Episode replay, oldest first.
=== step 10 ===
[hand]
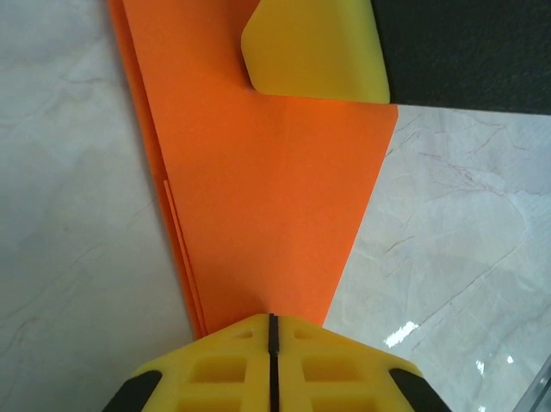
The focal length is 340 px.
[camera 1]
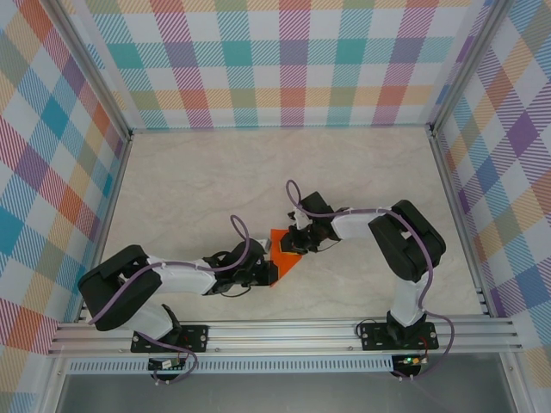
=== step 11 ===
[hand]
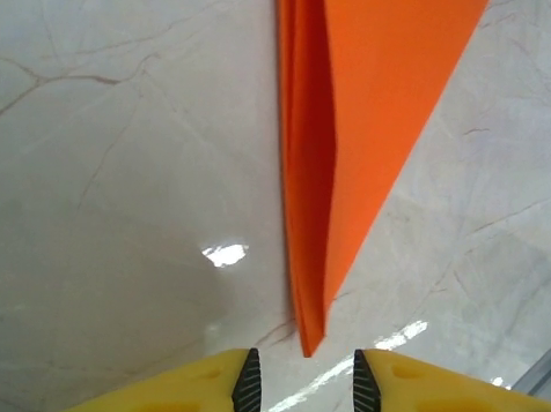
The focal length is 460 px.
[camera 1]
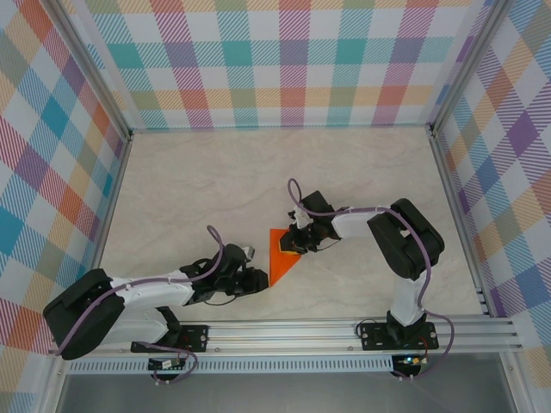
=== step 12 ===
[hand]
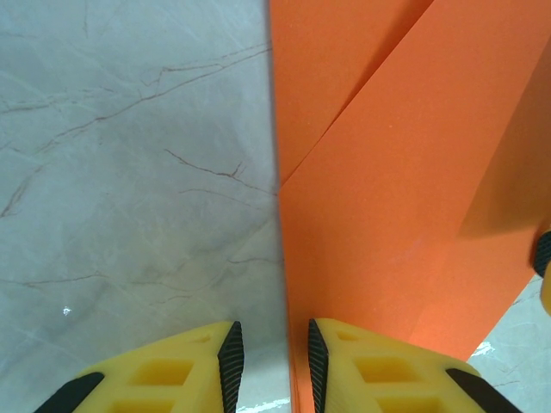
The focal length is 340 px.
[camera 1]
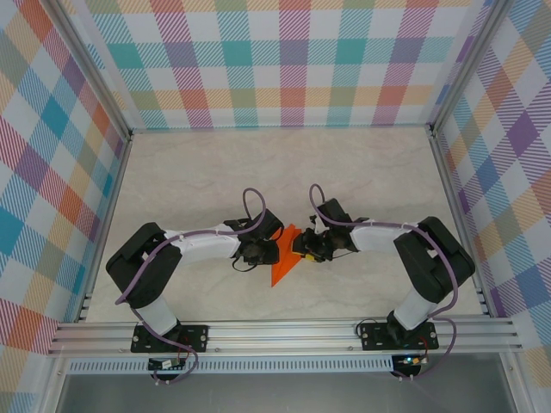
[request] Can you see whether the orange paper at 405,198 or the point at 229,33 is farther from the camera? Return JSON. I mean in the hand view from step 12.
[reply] {"result": "orange paper at 405,198"}
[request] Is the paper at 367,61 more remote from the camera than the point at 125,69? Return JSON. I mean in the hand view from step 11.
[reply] {"result": true}
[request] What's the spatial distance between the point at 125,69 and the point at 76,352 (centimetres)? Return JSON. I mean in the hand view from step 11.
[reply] {"result_cm": 5}
